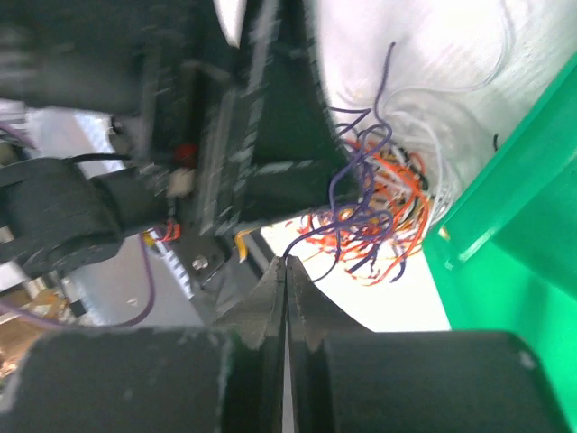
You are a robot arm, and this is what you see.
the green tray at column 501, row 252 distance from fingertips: 120 mm
